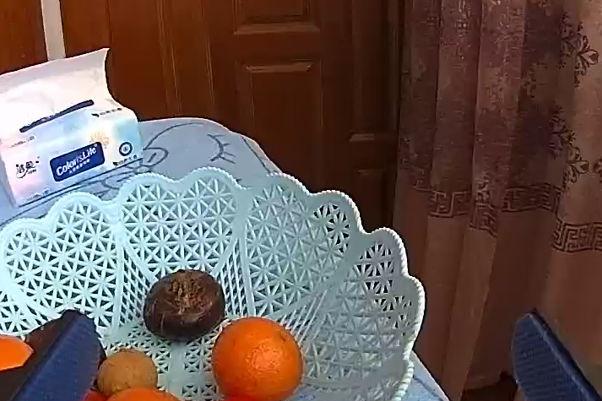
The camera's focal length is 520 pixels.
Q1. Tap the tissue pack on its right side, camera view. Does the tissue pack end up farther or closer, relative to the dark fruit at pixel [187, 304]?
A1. farther

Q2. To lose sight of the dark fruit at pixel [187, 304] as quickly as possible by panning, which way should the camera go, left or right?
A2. right

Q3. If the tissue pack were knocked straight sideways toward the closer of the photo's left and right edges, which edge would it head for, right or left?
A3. left

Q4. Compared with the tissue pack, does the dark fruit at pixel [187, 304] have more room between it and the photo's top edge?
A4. yes

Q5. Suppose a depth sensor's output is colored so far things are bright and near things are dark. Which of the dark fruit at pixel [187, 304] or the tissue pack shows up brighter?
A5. the tissue pack

